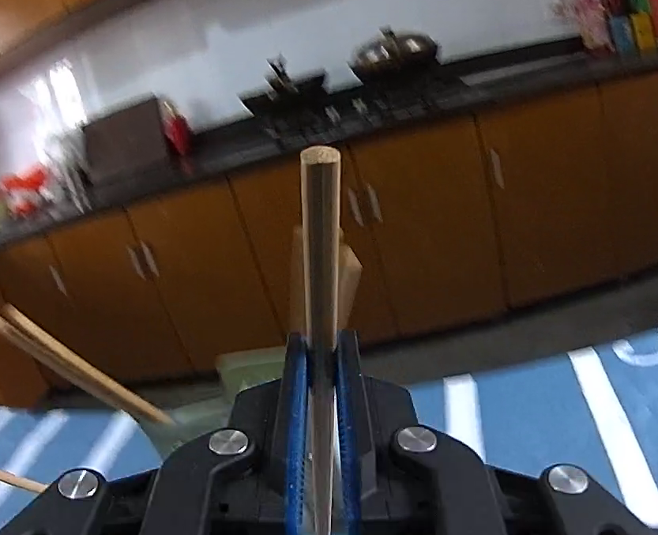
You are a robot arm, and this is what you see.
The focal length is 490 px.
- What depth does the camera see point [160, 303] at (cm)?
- That's 162.8 cm.
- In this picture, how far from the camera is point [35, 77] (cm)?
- It's 190.2 cm away.
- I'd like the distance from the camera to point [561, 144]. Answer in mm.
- Roughly 1308 mm.
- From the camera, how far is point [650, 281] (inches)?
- It's 57.6 in away.
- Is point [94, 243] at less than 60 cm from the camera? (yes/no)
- no
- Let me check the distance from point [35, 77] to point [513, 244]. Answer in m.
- Looks like 2.196 m.
